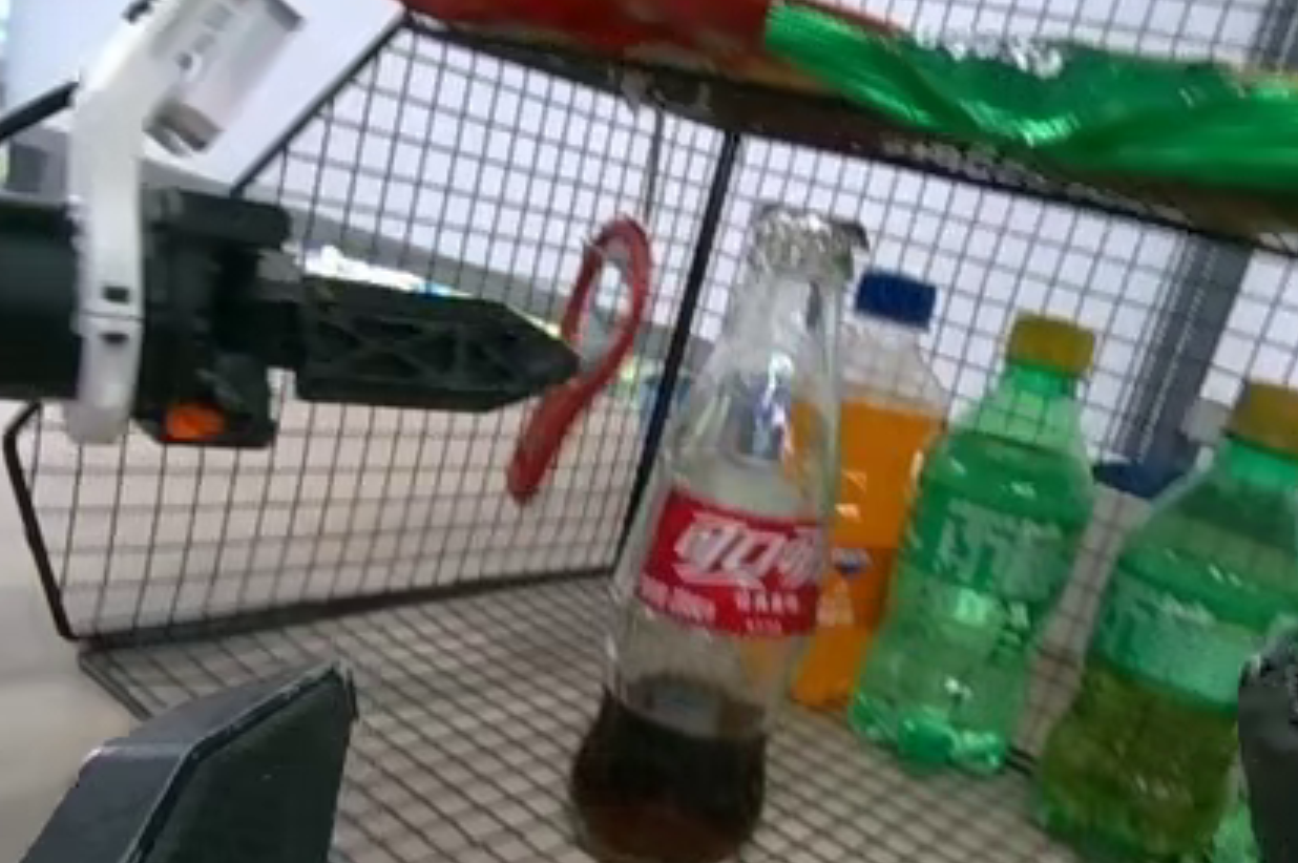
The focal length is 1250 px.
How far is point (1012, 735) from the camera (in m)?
0.428
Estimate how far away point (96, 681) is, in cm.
36.4
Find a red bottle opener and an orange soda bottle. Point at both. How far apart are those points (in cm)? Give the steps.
Red bottle opener: at (615, 247), depth: about 35.2 cm
Orange soda bottle: at (890, 414), depth: about 43.3 cm
Offset across the image: about 9.9 cm
Depth offset = 43.3 - 35.2 = 8.1 cm
Distance = sqrt(offset across the image^2 + depth offset^2) = sqrt(9.9^2 + 8.1^2) = 12.8 cm
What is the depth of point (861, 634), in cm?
44.4
